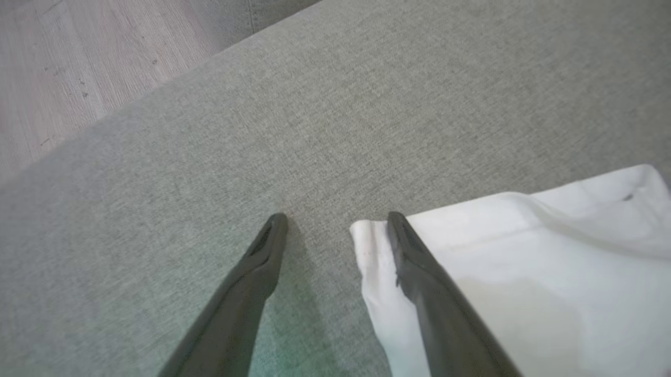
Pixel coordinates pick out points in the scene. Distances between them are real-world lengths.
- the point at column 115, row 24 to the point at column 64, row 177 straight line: 664 mm
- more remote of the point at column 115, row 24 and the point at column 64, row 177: the point at column 115, row 24
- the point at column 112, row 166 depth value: 127 mm
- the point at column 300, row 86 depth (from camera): 131 mm
